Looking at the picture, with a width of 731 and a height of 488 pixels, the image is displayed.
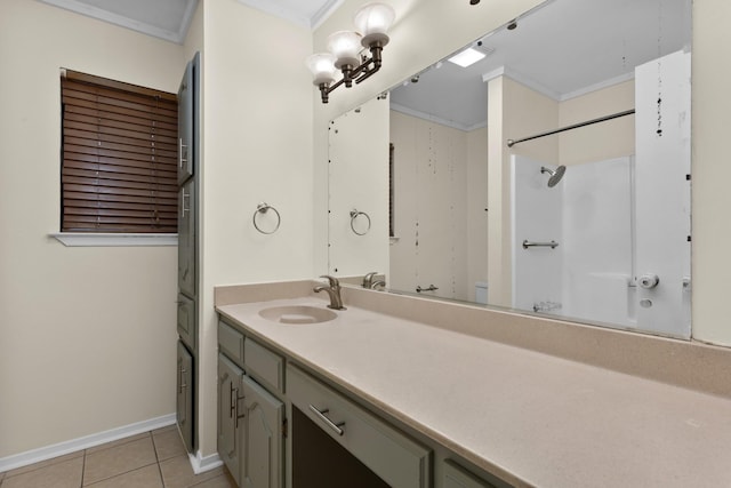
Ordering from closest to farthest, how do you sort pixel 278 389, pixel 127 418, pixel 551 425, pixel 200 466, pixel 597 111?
1. pixel 551 425
2. pixel 597 111
3. pixel 278 389
4. pixel 200 466
5. pixel 127 418

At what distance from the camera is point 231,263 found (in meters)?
1.89

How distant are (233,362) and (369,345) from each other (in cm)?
83

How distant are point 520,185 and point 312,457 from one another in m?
1.16

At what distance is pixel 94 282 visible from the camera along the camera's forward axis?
81.6 inches

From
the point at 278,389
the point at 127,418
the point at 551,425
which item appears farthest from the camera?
the point at 127,418

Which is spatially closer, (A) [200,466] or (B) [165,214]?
(A) [200,466]

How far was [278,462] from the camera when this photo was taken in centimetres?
123

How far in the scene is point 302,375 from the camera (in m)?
1.10

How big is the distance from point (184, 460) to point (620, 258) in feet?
7.37

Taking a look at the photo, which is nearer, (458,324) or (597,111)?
(597,111)

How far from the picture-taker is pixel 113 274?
83.7 inches

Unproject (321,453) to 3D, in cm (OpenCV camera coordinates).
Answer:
(-15, 73, 124)

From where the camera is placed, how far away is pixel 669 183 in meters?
0.86

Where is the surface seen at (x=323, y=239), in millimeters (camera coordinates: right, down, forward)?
(-252, -28, 2135)

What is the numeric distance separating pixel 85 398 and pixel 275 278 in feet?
4.26

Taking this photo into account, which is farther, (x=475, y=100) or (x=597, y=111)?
(x=475, y=100)

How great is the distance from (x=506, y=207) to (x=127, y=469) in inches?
89.1

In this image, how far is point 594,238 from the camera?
0.99 m

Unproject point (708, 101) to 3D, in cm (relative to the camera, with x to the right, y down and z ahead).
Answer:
(75, -31, 77)

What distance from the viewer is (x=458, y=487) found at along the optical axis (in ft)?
2.04

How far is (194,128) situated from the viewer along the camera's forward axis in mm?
1833

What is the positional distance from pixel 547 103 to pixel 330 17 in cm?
145
